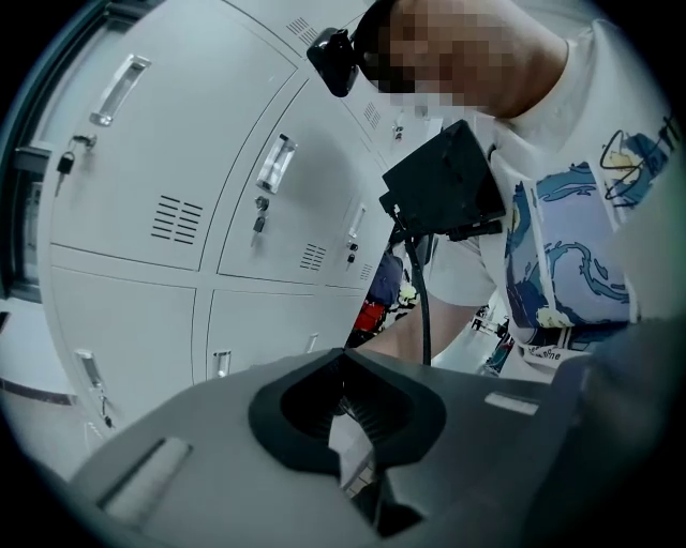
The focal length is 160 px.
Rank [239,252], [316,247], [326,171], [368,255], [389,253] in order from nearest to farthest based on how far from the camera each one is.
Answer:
[239,252] → [326,171] → [316,247] → [368,255] → [389,253]

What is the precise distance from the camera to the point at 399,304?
1082mm

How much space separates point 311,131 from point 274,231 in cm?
21.3

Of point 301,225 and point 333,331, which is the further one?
point 333,331

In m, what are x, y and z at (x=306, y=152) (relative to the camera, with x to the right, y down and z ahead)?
(-0.070, -0.233, 0.266)

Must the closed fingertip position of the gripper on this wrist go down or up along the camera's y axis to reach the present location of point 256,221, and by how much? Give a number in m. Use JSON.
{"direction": "up", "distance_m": 0.136}

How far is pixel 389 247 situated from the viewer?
1150mm

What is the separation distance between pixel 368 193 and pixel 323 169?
18.4cm

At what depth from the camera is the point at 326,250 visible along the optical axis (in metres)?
0.412

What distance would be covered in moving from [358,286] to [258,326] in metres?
0.375

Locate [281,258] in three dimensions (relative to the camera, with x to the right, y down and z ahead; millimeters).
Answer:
(-126, -31, 321)

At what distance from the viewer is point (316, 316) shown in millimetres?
478

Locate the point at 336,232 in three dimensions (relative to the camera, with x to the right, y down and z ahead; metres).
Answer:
(-0.017, -0.106, 0.413)

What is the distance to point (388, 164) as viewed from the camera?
0.473 m

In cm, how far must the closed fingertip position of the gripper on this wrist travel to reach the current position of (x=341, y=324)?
52.6

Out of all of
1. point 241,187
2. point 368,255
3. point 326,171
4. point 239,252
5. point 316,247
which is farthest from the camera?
point 368,255

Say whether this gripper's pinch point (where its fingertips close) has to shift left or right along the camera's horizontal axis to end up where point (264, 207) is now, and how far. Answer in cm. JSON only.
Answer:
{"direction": "left", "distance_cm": 12.9}

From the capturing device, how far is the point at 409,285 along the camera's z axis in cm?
107.2

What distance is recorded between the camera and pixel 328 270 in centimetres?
44.4

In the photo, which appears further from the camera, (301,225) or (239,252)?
(301,225)

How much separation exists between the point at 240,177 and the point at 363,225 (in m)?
0.364

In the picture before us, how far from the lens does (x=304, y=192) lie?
0.992ft

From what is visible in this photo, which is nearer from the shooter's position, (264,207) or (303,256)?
(264,207)

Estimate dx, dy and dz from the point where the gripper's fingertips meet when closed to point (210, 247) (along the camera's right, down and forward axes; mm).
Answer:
(-217, -94, 104)

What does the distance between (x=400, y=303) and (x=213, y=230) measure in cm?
109.8

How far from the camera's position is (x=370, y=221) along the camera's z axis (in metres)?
0.510

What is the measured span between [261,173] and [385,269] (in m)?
0.864
